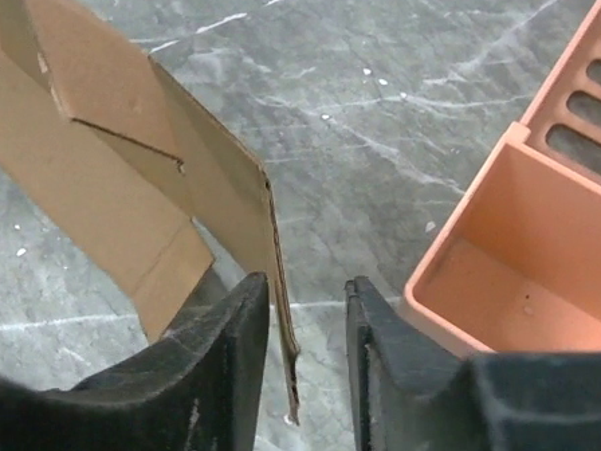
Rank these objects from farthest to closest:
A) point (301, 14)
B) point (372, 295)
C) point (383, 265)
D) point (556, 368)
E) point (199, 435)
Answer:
point (301, 14) > point (383, 265) > point (372, 295) > point (199, 435) > point (556, 368)

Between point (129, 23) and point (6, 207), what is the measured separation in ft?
0.407

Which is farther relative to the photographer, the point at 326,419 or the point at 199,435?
the point at 326,419

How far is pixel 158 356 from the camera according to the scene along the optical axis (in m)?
0.095

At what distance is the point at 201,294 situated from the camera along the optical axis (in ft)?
0.813

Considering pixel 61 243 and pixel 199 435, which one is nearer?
pixel 199 435

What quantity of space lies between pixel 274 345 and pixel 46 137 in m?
0.165

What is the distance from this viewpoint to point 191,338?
0.341 feet

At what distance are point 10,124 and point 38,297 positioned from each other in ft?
0.328

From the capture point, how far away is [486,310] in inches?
9.06

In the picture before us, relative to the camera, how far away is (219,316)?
0.395 feet

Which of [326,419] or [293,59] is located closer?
[326,419]

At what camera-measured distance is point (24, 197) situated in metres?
0.274

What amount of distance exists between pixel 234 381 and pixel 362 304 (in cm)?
3.4

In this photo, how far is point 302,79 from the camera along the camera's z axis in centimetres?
28.4

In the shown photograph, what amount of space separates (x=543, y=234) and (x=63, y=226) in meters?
0.221

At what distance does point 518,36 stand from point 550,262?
0.140 metres

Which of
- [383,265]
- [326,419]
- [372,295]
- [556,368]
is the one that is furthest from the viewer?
[383,265]

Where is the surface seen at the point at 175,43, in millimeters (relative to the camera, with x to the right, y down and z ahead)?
(-71, -103, 300)

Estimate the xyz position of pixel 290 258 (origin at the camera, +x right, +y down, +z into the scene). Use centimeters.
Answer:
(-0.4, 1.5, 24.9)

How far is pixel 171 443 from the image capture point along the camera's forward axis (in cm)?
7.5

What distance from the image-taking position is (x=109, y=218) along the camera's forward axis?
0.263 meters

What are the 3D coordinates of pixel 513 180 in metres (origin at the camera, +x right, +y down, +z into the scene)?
(0.073, -0.015, 0.178)
